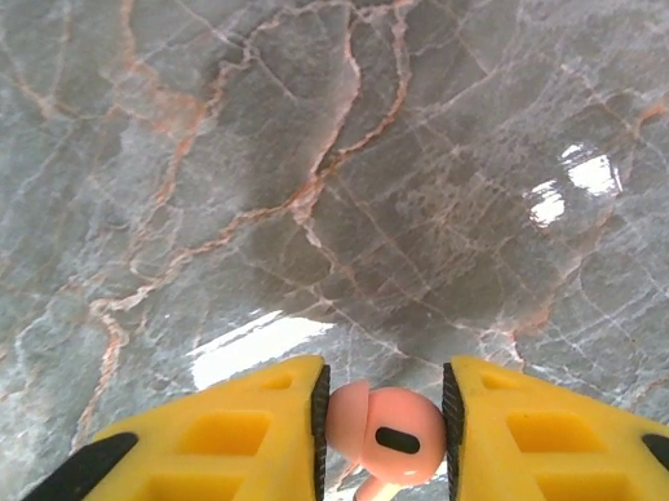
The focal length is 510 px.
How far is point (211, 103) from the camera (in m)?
0.090
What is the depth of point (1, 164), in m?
0.093
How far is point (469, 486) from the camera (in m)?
0.072
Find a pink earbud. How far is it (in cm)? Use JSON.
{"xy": [389, 429], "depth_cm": 8.3}
